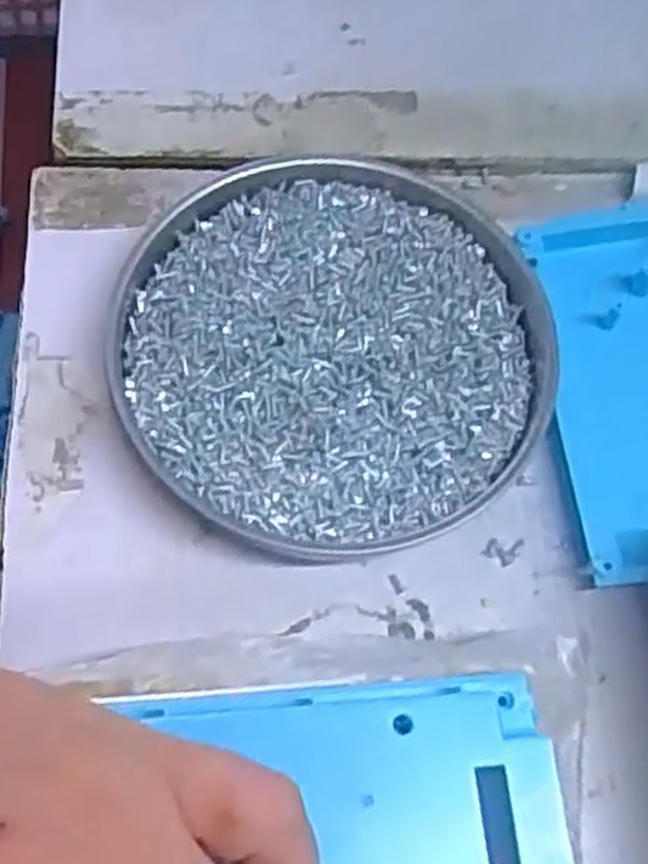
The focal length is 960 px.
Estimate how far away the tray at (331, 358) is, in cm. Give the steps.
Edges: (104, 358), (559, 358)
True size ≈ 14.7 cm
Size in the image = 559 - 104 = 455 px
Depth = focal length · true size / size in the image = 960 · 14.7 / 455 = 31.0 cm
